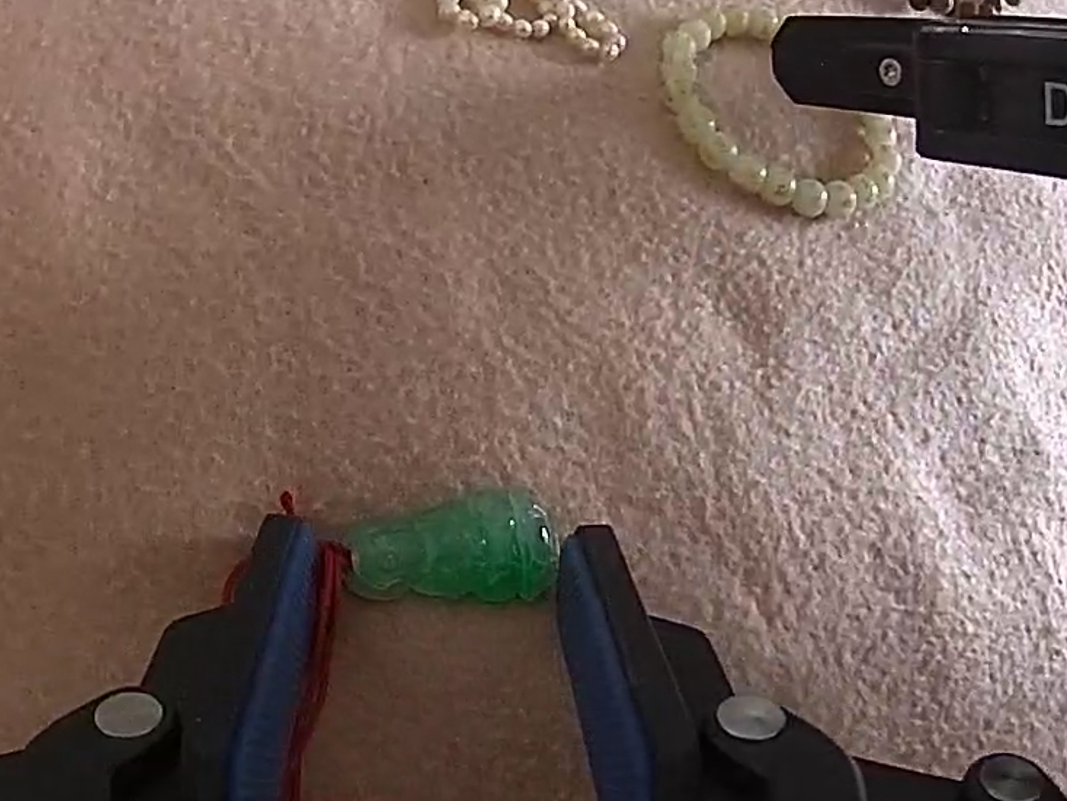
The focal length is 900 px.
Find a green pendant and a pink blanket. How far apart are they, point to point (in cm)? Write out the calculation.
Green pendant: pixel (489, 547), depth ≈ 12.0 cm
Pink blanket: pixel (93, 199), depth ≈ 13.9 cm
Gap in the image plane ≈ 8.1 cm
Depth gap = 13.9 - 12.0 = 1.9 cm
Total distance = sqrt(gap in the image plane^2 + depth gap^2) = sqrt(8.1^2 + 1.9^2) = 8.3 cm
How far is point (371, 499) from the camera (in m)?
0.126
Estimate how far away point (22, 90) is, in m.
0.146
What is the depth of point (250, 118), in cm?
15.3
